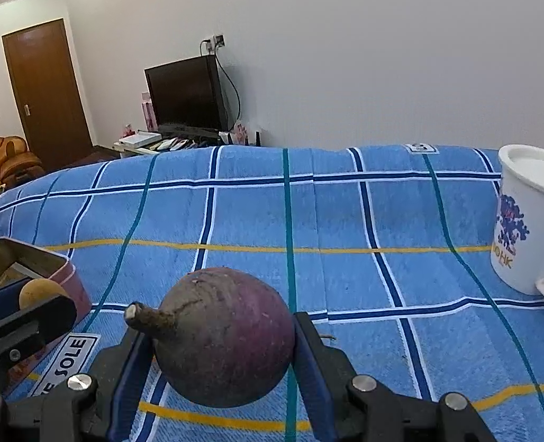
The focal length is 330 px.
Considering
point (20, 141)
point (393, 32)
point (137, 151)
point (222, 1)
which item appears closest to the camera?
point (393, 32)

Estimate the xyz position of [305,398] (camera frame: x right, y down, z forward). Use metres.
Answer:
(0.012, 0.053, 0.087)

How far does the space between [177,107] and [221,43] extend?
0.525 m

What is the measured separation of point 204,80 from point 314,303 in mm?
1699

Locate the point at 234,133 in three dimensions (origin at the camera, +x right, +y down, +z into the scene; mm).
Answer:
(-192, -467, 1678)

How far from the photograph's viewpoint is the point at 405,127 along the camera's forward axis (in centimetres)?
116.4

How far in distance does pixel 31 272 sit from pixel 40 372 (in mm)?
140

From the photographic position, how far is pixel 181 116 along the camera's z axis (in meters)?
1.933

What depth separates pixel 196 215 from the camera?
315mm

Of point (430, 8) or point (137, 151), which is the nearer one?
point (430, 8)

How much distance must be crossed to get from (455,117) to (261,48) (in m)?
0.970

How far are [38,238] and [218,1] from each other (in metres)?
1.689

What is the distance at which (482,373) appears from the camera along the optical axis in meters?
0.143

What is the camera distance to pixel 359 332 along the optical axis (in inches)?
7.65

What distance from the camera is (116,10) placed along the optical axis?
7.192 feet

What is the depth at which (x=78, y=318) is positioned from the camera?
214 mm

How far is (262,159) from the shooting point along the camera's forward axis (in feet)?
1.111

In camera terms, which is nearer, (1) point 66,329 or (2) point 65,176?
(1) point 66,329

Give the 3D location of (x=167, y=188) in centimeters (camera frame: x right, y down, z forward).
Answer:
(-11.2, -3.6, 33.7)

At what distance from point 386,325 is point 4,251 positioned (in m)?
0.367

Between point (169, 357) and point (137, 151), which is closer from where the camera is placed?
point (169, 357)

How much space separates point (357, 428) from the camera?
0.207ft

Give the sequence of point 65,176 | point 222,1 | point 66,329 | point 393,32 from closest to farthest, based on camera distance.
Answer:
point 66,329
point 65,176
point 393,32
point 222,1
